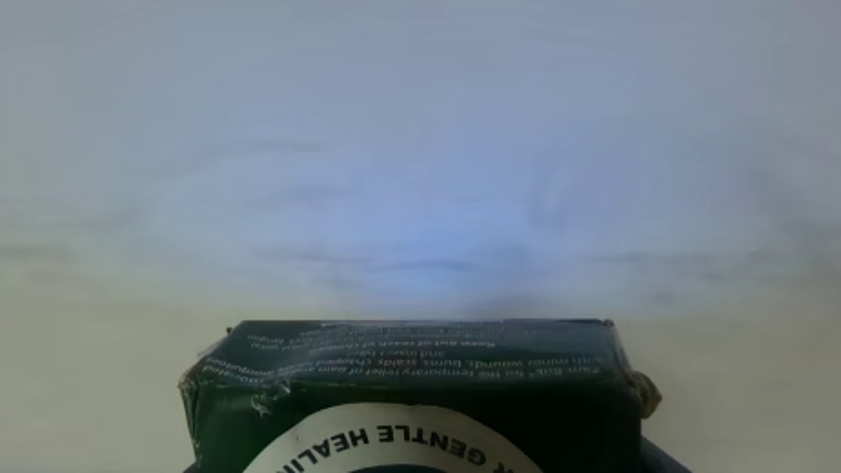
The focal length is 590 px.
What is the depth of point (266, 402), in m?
0.075
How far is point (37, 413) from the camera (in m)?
0.270
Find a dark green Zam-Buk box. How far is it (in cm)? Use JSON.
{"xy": [417, 444], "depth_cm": 7.4}
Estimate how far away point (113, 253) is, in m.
0.208
